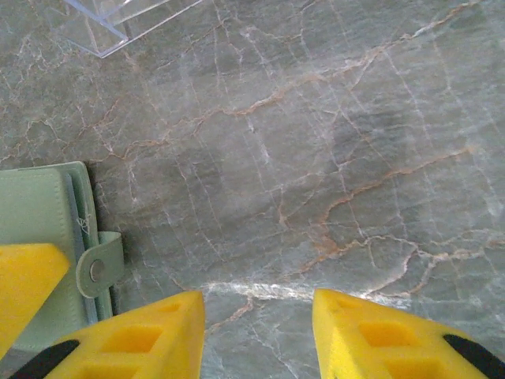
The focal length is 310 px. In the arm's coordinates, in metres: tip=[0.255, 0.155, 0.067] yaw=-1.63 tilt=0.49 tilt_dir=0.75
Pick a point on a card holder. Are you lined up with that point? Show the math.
Card holder: pixel (39, 237)
Spot straight below the gripper: (298, 250)
Error right in the picture ≈ -0.137 m
Error up in the picture ≈ -0.001 m
Picture right, in the arm's axes = (cos(yaw), sin(yaw)) = (cos(-1.63), sin(-1.63)) = (-0.059, -0.998)
Picture up, in the arm's axes = (-sin(yaw), cos(yaw)) = (0.998, -0.059)
Move = error right · picture right + error up · picture up = -0.137 · (-0.059, -0.998) + (-0.001) · (0.998, -0.059) = (0.007, 0.137) m
New position = tip + move = (0.255, 0.155) + (0.007, 0.137) = (0.262, 0.292) m
Distance to move = √(0.007² + 0.137²) = 0.137 m
Lined up (within 0.02 m)? 0.137 ≥ 0.02, so no
